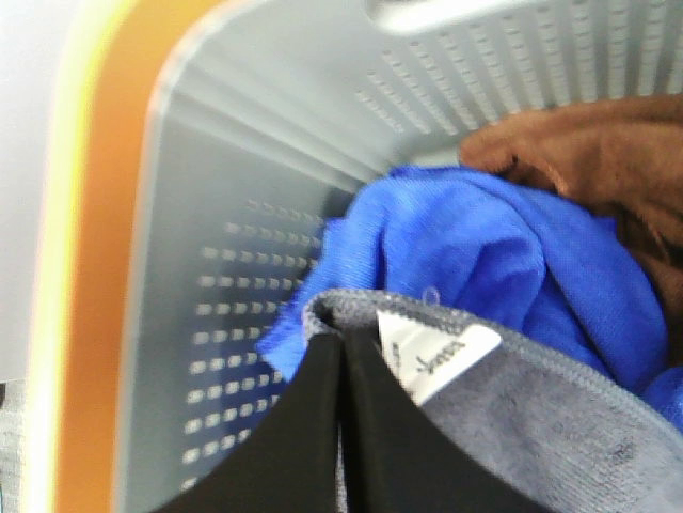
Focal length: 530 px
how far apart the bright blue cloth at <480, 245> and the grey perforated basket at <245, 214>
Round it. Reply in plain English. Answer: The bright blue cloth at <480, 245> and the grey perforated basket at <245, 214> are 9 centimeters apart.
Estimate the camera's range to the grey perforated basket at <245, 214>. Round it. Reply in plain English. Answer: The depth at the grey perforated basket at <245, 214> is 21 centimeters.
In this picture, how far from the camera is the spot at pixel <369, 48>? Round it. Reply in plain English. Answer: The spot at pixel <369, 48> is at a depth of 19 centimeters.
